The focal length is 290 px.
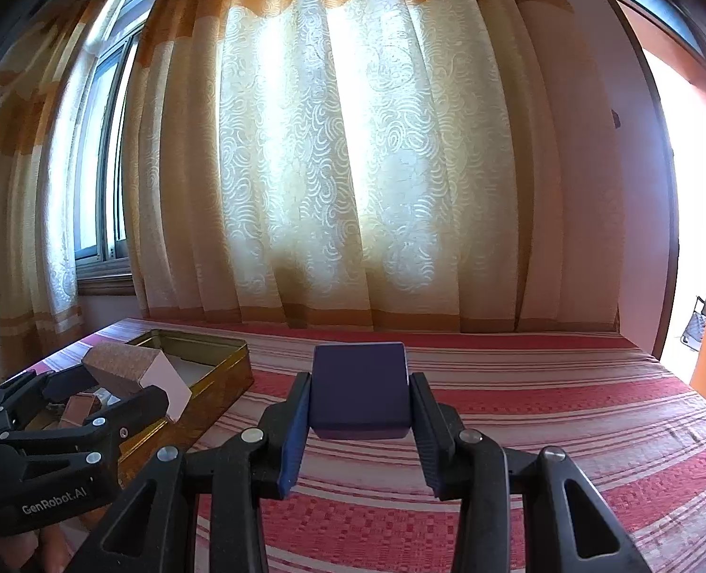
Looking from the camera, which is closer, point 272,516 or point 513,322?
point 272,516

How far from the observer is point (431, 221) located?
1.419ft

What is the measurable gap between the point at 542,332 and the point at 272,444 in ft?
1.739

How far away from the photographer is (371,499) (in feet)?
0.553

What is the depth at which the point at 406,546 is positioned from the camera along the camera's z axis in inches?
4.93

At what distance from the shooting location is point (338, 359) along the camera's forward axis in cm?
11.7

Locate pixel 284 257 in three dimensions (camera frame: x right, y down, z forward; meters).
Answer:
(-0.129, -0.056, 0.535)

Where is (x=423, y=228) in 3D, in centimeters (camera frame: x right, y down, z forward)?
(10.9, -9.1, 43.9)

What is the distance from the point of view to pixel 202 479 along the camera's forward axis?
0.197ft

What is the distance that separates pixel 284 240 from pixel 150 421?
0.452m

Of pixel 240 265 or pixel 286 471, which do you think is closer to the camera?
pixel 286 471

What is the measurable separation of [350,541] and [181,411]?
13.5cm

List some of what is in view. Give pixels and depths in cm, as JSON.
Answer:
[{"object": "dark purple box", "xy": [359, 389], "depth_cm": 10.7}, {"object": "tin", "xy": [223, 374], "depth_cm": 27.7}]

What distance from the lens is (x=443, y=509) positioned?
0.152 metres

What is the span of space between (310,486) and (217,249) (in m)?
0.457

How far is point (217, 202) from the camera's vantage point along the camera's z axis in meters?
0.486

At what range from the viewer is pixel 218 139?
1.530 ft

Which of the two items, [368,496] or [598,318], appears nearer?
[368,496]
